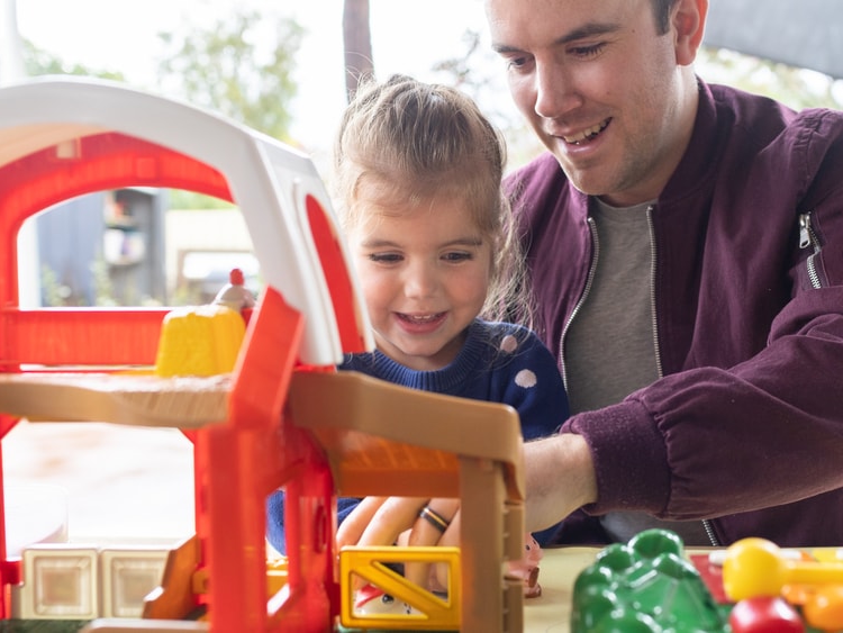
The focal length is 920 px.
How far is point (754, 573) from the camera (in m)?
0.603
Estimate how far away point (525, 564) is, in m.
0.864
